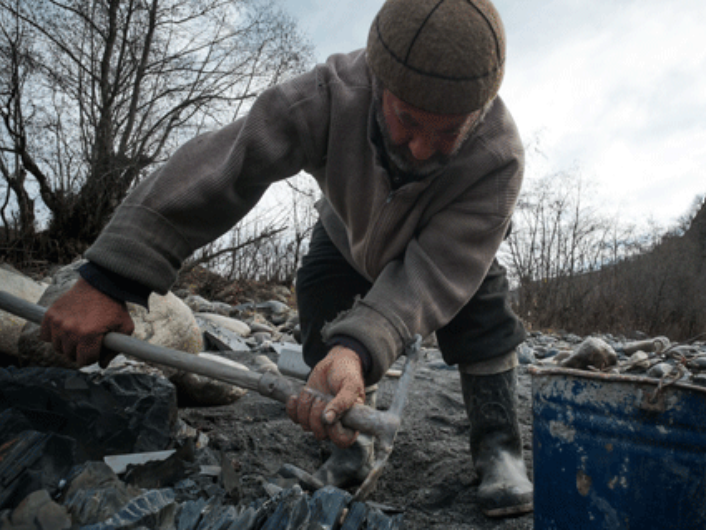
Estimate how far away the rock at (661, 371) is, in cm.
385.4
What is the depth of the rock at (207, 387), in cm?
235.0
